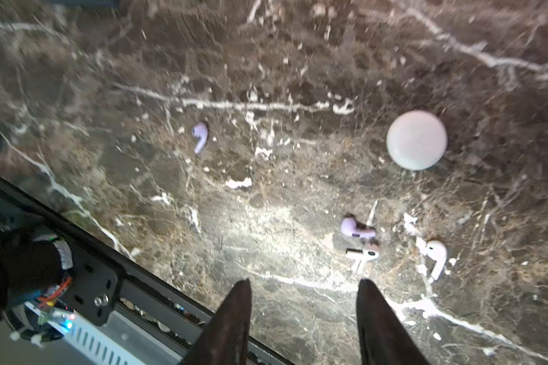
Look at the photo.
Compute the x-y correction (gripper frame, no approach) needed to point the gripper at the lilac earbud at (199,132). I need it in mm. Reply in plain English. The sideways and vertical offset from the gripper's axis to the lilac earbud at (199,132) is 117 mm left and 22 mm down.
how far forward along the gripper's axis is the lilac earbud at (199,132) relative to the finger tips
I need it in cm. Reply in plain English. Moving straight along its axis, the tool tip reaches the level of the lilac earbud at (199,132) after 20 cm.
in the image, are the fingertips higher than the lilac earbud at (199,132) No.
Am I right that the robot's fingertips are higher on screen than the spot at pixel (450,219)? No.
